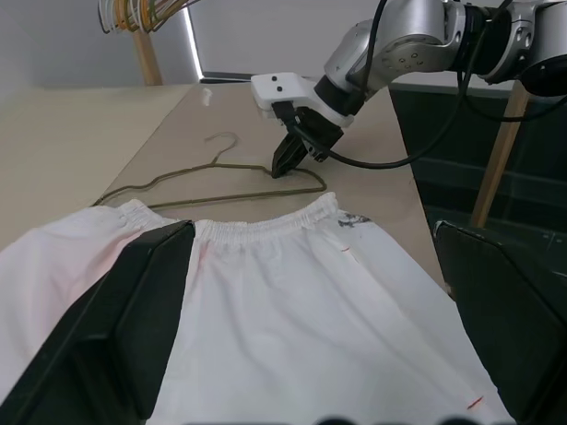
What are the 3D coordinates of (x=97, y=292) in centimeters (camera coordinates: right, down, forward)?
(-3.4, 1.5, 6.5)

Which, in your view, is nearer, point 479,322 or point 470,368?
point 479,322

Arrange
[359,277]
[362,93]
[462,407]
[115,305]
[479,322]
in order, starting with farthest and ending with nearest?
[362,93] → [359,277] → [462,407] → [479,322] → [115,305]

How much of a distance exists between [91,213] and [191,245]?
32.3cm

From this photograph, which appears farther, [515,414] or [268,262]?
[268,262]

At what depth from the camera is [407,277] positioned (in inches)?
11.19

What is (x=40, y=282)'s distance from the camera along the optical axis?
1.075ft

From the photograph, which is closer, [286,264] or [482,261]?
[482,261]

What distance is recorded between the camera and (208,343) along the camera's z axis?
10.60 inches

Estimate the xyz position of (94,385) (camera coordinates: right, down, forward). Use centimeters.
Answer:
(-3.2, 2.9, 6.1)

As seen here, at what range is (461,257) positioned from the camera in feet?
0.297

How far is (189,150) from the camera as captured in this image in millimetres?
536

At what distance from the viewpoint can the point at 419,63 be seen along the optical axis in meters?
0.343

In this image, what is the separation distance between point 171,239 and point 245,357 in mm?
200

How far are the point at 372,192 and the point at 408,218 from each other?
0.188ft

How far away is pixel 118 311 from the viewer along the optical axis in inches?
2.42

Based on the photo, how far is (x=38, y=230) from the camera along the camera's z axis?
35.9 cm

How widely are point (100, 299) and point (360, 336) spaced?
0.756ft

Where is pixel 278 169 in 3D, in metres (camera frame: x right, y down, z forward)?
(-0.006, -0.053, 0.446)

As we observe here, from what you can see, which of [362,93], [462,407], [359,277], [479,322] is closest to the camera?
[479,322]

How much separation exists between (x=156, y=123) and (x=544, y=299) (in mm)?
648

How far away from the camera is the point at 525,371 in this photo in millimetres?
68

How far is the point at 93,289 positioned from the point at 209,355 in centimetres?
21.6
